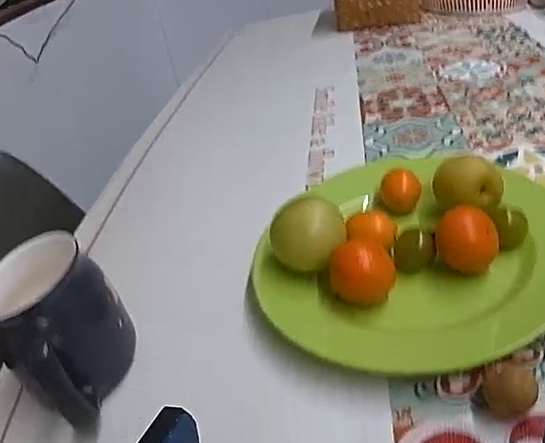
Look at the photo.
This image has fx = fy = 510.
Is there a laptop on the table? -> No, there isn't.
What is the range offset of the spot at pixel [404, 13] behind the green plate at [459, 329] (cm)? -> 60.5 centimetres
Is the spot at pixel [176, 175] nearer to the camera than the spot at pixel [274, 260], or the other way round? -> The spot at pixel [274, 260]
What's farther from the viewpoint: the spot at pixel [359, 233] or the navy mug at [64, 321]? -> The spot at pixel [359, 233]
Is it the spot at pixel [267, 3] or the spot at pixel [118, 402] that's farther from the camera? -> The spot at pixel [267, 3]
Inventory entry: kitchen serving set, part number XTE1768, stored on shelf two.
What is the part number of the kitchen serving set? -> XTE1768
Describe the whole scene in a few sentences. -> A green plate holding round orange and green produce sits on a table, partly over a colourful patterned runner. A dark mug with a pale inside stands on the left, and a small brown round item lies on the patterned cloth near the plate. A woven-looking brown object is at the far end of the table.
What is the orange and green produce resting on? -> A green plate.
